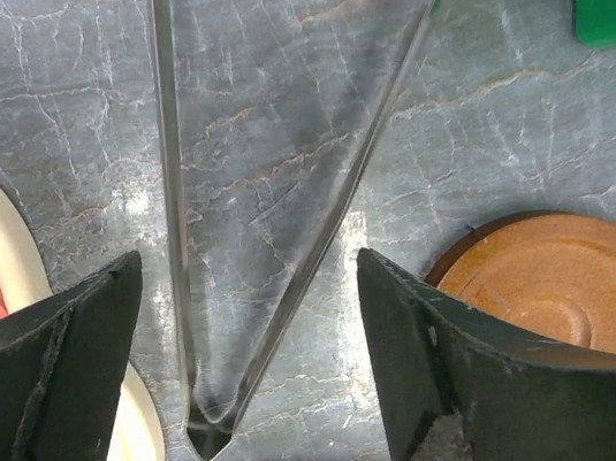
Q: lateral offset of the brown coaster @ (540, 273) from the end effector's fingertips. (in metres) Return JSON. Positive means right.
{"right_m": 0.118}
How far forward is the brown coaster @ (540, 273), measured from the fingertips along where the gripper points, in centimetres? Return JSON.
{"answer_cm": 1.5}
